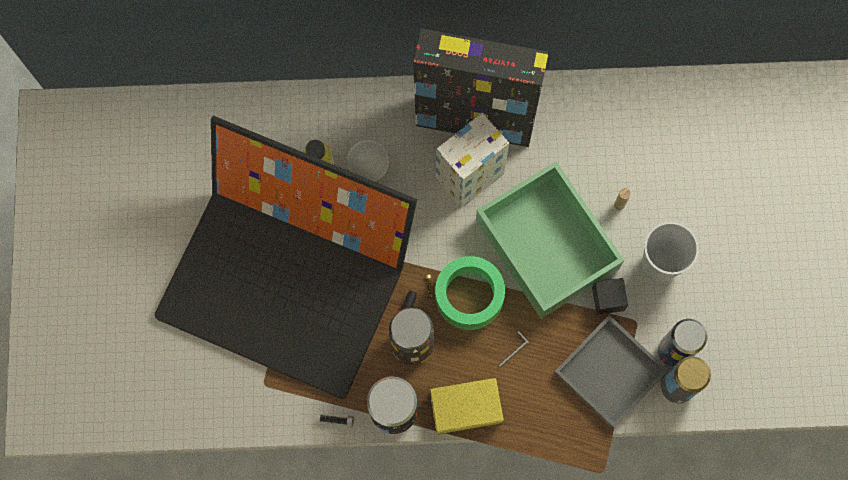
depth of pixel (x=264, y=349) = 2.12 meters.
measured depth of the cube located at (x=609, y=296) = 2.11 meters.
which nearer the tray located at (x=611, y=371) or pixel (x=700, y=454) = The tray located at (x=611, y=371).
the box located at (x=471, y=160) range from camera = 2.04 meters.
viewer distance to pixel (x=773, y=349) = 2.13 meters.
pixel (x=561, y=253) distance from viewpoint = 2.17 meters.
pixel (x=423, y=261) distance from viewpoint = 2.17 meters.
